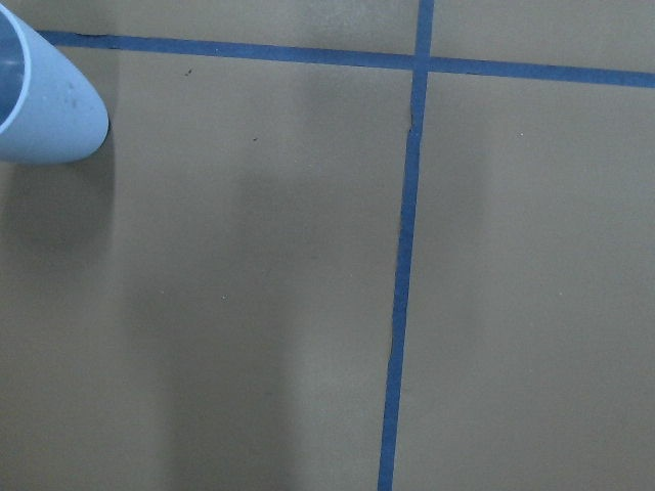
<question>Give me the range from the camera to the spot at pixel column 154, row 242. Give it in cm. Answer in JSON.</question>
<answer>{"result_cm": 33.1}</answer>
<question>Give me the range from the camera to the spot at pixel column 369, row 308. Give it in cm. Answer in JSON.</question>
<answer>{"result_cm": 33.0}</answer>
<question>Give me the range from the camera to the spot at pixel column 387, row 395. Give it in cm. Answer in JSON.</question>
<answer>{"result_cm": 33.2}</answer>
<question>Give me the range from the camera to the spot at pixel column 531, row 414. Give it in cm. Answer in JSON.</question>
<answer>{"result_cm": 33.0}</answer>
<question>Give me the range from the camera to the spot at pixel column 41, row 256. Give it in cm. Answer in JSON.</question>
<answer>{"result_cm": 33.3}</answer>
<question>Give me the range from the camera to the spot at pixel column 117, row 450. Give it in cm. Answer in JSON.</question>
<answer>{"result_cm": 33.6}</answer>
